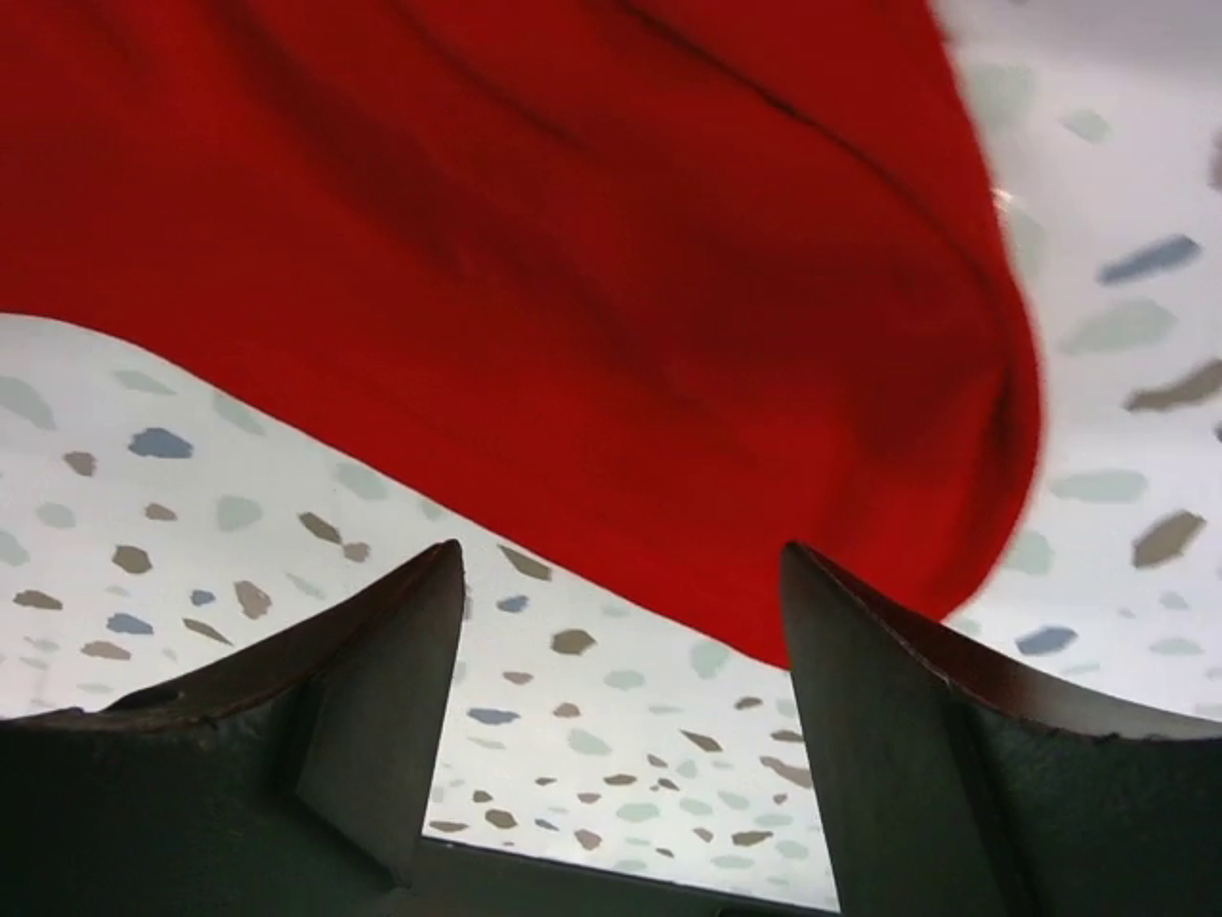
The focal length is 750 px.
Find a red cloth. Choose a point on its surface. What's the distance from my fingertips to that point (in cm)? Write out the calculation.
Where the fingertips would meet: at (619, 561), depth ≈ 14.9 cm
Red cloth: at (638, 277), depth ≈ 15.2 cm
Ahead = object depth - fingertip depth = 15.2 - 14.9 = 0.3 cm
Right of the fingertips ≈ 0.4 cm
Down from the fingertips ≈ -5.7 cm
Distance = √(ahead² + right² + down²) = √(0.3² + 0.4² + (-5.7)²) = 5.7 cm
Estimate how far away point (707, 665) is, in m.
0.242
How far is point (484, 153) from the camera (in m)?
0.137
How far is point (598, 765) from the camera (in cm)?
29.4
